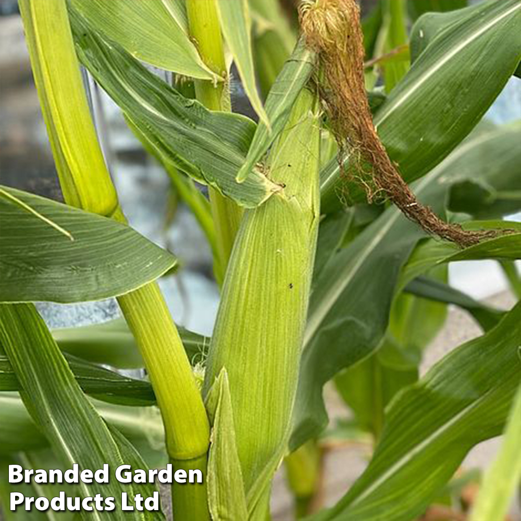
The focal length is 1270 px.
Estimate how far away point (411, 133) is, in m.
0.847
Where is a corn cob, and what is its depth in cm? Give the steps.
Location: (269, 299)
Endpoints: (247, 493), (303, 93)
Span in pixels = sqrt((303 - 247)^2 + (493 - 93)^2) = 404 px
True span: about 23.2 cm
Distance = focal length * true span / span in pixels = 1270 * 23.2 / 404 = 72.9 cm
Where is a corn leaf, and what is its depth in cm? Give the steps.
Location: (174, 120)
Endpoints: (71, 22), (267, 198)
Span in pixels = sqrt((267 - 71)^2 + (198 - 22)^2) = 263 px
True span: about 14.7 cm
Distance = focal length * true span / span in pixels = 1270 * 14.7 / 263 = 71.0 cm
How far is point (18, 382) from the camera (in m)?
0.771
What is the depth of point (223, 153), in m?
0.714
